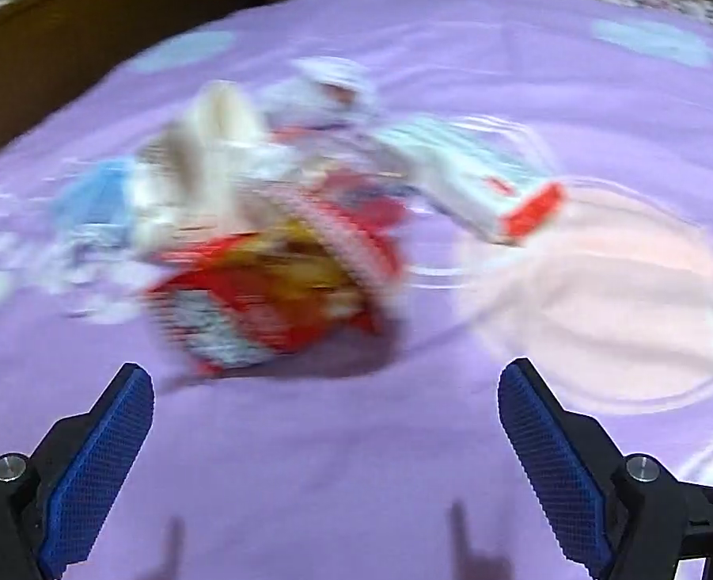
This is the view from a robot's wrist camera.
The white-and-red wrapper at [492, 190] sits 0.234 m from the camera.
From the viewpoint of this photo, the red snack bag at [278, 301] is 0.189 m away.
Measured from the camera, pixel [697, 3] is 0.889 m away.
